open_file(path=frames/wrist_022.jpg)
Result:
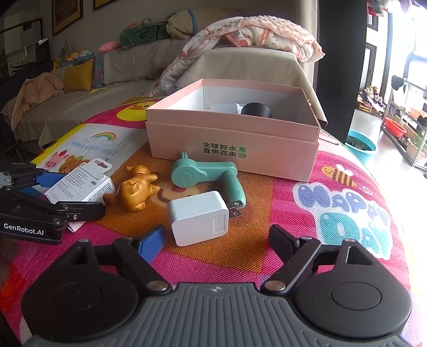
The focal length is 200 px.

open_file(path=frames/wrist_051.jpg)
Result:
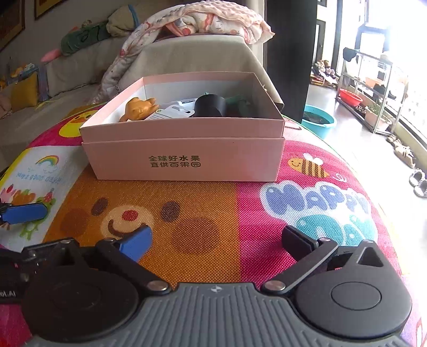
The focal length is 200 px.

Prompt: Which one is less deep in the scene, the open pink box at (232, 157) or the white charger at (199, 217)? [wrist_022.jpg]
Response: The white charger

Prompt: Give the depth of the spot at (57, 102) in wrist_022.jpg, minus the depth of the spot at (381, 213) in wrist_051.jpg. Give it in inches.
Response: 34 inches

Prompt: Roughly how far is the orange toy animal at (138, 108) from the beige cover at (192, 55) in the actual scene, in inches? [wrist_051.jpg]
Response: 10 inches

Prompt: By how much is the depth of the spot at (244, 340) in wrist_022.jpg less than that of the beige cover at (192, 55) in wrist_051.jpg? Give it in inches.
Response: 13 inches

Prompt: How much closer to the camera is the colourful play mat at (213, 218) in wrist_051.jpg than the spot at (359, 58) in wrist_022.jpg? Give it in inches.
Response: 18 inches

